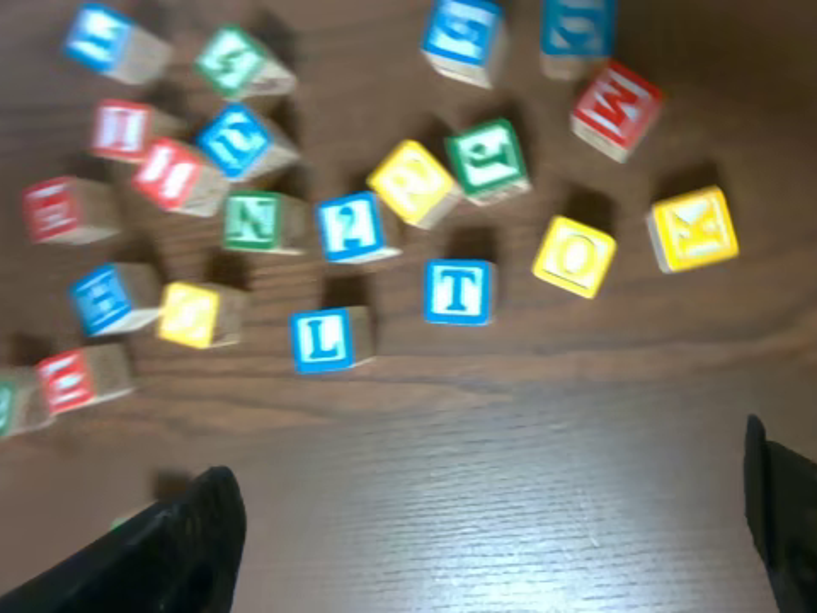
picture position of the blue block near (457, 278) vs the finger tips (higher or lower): Higher.
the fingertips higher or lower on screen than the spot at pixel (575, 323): Lower.
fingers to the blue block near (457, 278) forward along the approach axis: 17.3 centimeters.
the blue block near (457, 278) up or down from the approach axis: Down.
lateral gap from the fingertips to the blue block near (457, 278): 1.2 centimeters left.
